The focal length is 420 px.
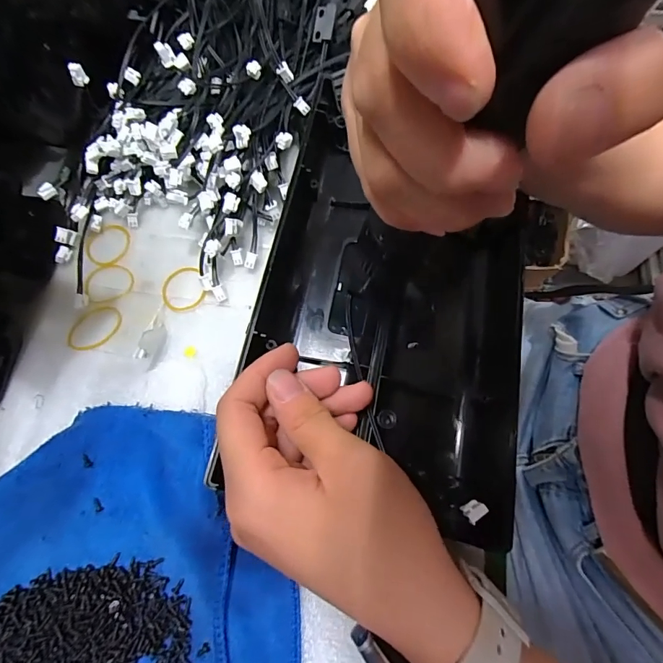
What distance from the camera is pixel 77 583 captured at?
0.664ft

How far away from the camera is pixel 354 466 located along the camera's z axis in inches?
6.03

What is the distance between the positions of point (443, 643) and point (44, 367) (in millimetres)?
253

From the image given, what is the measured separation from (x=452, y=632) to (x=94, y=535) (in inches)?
6.95

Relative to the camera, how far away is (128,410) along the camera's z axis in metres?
0.233

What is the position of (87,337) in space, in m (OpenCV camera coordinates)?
(-0.148, 0.004, 0.257)

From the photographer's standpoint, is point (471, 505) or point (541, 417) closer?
point (471, 505)

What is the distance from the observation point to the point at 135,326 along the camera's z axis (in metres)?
0.261

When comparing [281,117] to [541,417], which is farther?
[541,417]

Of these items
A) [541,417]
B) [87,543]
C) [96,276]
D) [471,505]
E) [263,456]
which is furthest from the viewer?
[541,417]

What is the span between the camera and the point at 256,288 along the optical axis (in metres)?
0.269

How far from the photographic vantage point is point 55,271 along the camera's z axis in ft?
0.915

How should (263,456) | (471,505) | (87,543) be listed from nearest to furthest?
1. (263,456)
2. (471,505)
3. (87,543)

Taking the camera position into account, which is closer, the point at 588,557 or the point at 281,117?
the point at 281,117

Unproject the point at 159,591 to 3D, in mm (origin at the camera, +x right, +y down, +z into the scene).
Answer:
(-82, 125, 204)

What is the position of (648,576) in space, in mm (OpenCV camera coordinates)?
(217, 168, 289)

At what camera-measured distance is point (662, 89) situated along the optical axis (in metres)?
0.084

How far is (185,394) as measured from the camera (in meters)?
0.241

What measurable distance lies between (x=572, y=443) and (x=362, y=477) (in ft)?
0.863

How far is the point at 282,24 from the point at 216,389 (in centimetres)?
24.6

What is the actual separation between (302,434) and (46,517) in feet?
0.478

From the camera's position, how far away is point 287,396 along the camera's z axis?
0.185 metres

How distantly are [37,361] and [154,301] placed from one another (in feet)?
0.250
